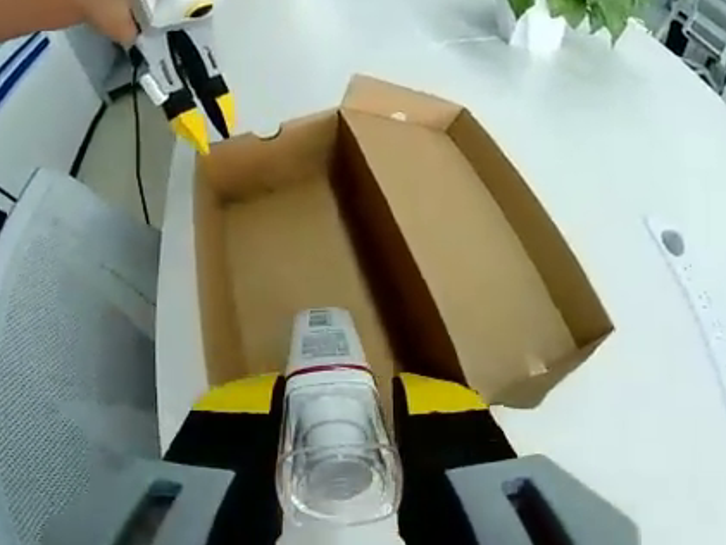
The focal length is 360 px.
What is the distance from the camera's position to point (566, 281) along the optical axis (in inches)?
11.78

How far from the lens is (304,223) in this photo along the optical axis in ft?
1.227

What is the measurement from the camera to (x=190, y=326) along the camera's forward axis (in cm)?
32.8

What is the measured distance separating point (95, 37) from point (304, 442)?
283.2 centimetres

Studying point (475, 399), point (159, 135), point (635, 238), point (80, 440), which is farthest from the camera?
point (159, 135)

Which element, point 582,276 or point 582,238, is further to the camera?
point 582,238

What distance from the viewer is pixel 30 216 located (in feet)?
0.778

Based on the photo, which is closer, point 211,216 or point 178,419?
point 178,419

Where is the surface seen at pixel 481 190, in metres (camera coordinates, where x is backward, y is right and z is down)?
(-0.351, 0.123, -0.081)

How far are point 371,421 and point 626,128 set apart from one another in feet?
1.949

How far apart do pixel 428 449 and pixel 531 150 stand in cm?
43.8

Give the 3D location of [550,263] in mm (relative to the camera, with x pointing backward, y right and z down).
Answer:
(-313, 178, -4)

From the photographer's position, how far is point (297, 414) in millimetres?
89

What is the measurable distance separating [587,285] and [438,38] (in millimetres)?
531

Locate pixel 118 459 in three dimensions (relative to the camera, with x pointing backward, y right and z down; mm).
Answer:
(-251, -220, 187)

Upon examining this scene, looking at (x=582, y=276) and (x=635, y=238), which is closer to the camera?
(x=582, y=276)

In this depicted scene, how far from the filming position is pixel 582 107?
0.453 metres

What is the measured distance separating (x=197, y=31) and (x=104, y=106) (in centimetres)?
242.0

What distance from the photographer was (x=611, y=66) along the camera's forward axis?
20.36 inches

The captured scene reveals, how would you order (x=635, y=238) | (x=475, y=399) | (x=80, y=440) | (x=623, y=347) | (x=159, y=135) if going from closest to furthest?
1. (x=475, y=399)
2. (x=80, y=440)
3. (x=623, y=347)
4. (x=635, y=238)
5. (x=159, y=135)

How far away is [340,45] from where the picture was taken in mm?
567

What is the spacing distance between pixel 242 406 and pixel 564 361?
251 mm

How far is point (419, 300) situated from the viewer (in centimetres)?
26.1
